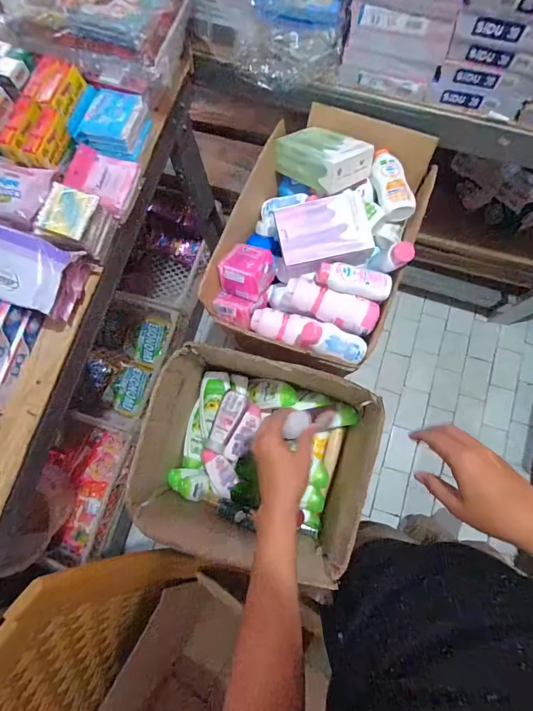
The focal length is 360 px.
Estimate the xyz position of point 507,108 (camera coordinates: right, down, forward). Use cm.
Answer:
(42.5, -43.6, 64.4)

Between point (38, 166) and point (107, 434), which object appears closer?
point (38, 166)

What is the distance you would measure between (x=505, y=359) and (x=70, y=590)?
1.463 meters

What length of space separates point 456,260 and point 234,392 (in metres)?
0.948

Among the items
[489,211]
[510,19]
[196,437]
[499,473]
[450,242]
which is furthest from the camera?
[450,242]

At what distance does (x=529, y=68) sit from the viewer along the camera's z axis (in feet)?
1.902

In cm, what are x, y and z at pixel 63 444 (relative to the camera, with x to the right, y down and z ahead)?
(-59.0, 26.0, 106.3)

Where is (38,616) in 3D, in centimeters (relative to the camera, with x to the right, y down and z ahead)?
(-31.1, 35.5, 49.7)

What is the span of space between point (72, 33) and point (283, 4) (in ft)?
1.136

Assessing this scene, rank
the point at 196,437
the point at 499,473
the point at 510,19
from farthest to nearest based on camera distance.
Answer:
the point at 196,437 → the point at 510,19 → the point at 499,473

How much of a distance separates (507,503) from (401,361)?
3.451ft

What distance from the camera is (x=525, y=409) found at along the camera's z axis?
4.224ft

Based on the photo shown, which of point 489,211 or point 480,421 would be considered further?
point 480,421

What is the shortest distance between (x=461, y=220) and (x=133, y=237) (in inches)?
42.44

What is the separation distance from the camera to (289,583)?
420 millimetres

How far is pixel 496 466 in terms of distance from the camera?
36.9 centimetres

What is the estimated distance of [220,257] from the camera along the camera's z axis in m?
0.643

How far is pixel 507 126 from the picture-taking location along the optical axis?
657 millimetres

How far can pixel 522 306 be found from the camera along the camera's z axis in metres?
1.213

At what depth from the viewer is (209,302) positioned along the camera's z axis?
2.171 feet

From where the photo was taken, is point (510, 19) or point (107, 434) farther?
point (107, 434)

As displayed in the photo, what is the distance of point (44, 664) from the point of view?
1.858 feet

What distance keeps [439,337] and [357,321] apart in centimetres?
89.4
